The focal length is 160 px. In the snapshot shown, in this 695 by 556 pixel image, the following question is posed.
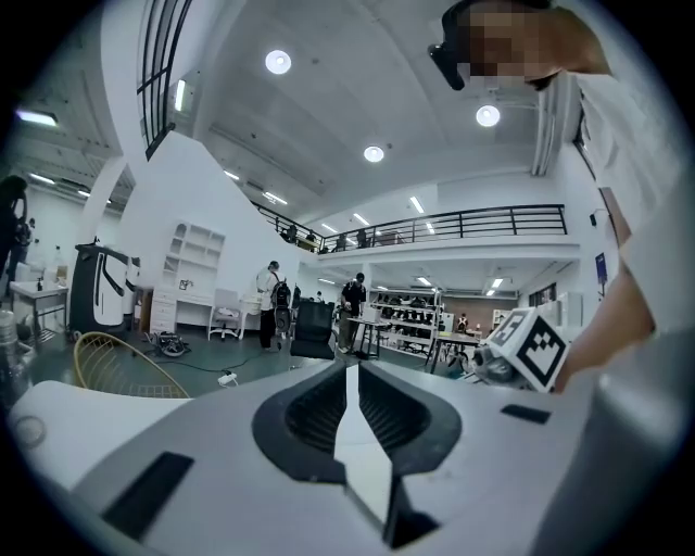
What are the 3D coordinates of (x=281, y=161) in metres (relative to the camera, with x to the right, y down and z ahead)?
(-2.558, -4.455, 5.151)

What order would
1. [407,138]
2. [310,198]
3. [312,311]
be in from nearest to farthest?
[312,311] < [407,138] < [310,198]

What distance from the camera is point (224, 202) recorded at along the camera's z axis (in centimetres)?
264.1

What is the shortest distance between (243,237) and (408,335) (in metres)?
4.861

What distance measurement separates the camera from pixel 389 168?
4918mm

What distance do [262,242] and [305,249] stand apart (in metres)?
3.141

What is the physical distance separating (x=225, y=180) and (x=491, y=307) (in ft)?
32.253

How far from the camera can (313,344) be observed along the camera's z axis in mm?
1946

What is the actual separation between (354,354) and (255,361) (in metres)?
1.930

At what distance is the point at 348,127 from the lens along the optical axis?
3.761m

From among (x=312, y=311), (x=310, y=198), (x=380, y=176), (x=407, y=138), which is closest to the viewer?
(x=312, y=311)

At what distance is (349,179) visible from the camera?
5882 mm

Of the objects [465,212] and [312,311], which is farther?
[465,212]

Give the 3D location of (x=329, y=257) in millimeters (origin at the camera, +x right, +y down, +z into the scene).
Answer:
(-718, -754, 5838)

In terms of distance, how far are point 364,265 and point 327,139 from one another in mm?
4231

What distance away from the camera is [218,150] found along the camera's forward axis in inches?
168.03

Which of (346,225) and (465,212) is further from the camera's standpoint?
(346,225)

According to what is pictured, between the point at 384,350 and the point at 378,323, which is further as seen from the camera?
the point at 384,350

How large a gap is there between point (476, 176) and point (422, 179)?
5.089ft

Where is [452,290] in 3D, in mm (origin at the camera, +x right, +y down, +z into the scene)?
(4742, 543, 6827)

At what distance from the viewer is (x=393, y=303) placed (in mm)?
4400

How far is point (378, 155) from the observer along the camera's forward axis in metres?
3.624

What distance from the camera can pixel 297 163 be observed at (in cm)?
526.7
